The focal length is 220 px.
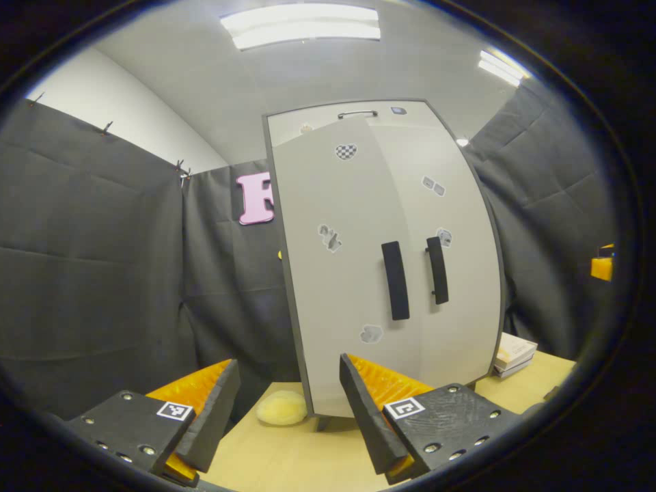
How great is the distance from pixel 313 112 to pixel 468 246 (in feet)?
1.96

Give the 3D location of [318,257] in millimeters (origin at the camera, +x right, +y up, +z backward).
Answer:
(-21, -29, -473)

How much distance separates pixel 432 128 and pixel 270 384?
53.87 inches

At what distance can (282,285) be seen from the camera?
0.96 m

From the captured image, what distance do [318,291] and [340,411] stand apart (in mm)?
380

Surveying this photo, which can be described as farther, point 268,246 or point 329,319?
point 268,246

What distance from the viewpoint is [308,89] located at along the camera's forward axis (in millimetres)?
2055

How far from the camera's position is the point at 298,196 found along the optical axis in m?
0.50

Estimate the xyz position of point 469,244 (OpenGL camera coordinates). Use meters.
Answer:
(0.330, 0.004, -0.431)

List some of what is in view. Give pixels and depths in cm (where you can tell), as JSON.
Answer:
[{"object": "bench", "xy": [288, 457]}, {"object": "tall grey two-door cabinet", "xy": [452, 301], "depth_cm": 41.6}]

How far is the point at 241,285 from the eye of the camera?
942 mm

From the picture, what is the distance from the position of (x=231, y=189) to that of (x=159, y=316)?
0.87 metres

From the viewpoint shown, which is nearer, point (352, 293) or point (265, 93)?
point (352, 293)

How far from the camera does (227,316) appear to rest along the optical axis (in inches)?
35.02

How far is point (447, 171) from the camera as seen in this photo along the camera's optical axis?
0.46 metres

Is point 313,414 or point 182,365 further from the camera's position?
point 182,365

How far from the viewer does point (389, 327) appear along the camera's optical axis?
0.42m

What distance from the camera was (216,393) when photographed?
7.9cm
